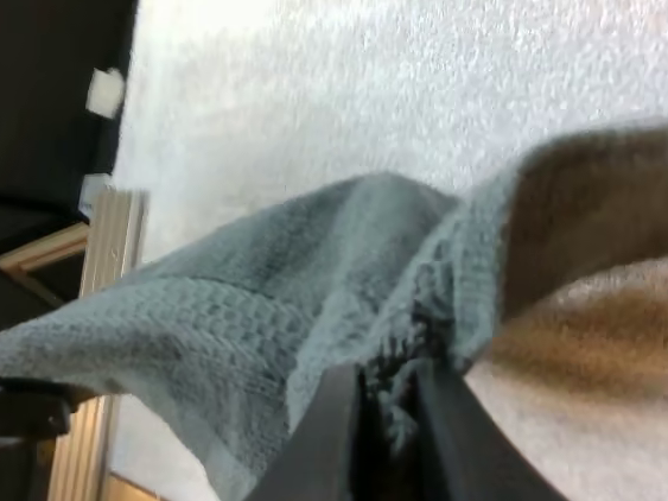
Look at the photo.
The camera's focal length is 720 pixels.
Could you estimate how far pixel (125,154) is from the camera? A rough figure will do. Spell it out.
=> seventy-three centimetres
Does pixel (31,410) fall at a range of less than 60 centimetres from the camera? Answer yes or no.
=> yes
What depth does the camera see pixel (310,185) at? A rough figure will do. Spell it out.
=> fifty-three centimetres
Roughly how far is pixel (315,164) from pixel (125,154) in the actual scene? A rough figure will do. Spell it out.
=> twenty-nine centimetres
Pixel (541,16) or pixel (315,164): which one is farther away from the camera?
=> pixel (315,164)
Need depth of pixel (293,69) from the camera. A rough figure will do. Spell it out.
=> fifty-six centimetres
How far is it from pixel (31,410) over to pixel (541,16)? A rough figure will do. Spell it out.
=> thirty-three centimetres
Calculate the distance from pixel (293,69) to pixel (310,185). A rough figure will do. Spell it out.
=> ten centimetres
